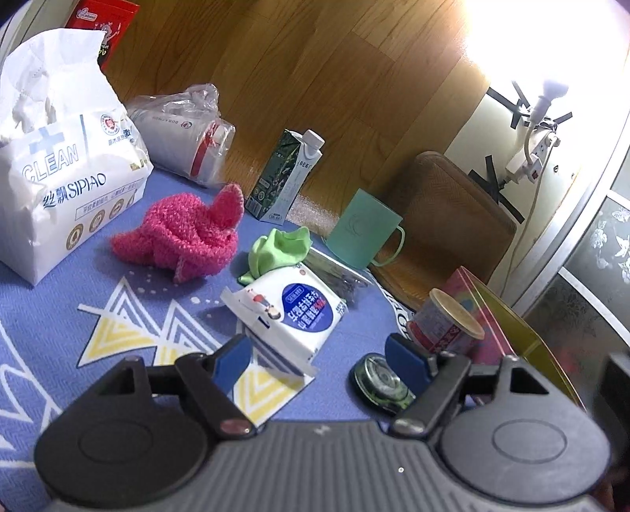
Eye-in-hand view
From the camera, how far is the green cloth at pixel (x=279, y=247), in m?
0.249
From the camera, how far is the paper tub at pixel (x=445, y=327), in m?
0.293
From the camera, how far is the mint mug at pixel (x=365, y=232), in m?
0.417
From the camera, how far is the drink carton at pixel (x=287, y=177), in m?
0.353
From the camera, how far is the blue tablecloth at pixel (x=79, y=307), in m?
0.115
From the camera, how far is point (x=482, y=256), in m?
0.585
